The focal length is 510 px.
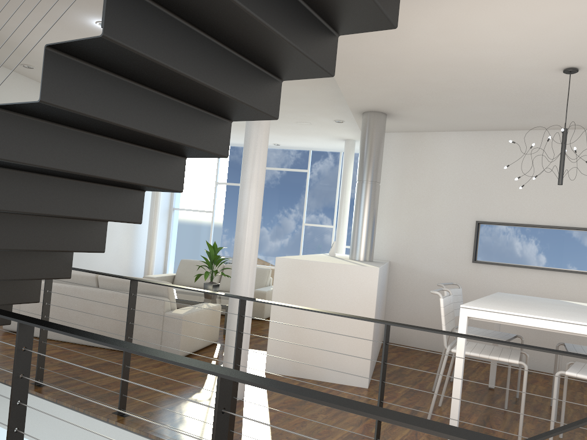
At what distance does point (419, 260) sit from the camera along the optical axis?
5212mm

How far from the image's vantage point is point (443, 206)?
16.9ft

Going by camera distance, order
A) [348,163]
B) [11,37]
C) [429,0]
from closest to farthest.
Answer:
[429,0] < [11,37] < [348,163]

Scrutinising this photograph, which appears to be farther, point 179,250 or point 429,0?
point 179,250

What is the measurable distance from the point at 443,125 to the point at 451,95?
994mm

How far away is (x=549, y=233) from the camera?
186 inches

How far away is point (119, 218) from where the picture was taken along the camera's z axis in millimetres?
2418

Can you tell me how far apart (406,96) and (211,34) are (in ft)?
8.70

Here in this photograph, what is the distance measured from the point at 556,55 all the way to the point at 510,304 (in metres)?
1.48

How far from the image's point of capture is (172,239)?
28.7 feet

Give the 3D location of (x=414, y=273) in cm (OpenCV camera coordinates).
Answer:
(124, 54, 523)

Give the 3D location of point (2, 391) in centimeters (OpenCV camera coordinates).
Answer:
(-172, 101, 300)

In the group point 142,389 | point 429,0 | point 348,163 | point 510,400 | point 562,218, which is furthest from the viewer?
point 348,163

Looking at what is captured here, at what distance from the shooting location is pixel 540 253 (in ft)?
15.6

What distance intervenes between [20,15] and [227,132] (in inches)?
97.1

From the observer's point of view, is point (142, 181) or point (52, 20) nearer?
point (142, 181)

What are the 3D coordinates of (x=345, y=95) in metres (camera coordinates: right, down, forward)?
(0.43, -1.02, 4.25)

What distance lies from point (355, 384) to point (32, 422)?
2025mm

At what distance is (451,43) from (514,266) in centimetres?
257

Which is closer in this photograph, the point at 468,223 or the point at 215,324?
the point at 215,324

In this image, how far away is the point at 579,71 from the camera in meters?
3.23

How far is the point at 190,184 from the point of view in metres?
8.73

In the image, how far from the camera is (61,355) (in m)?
3.63
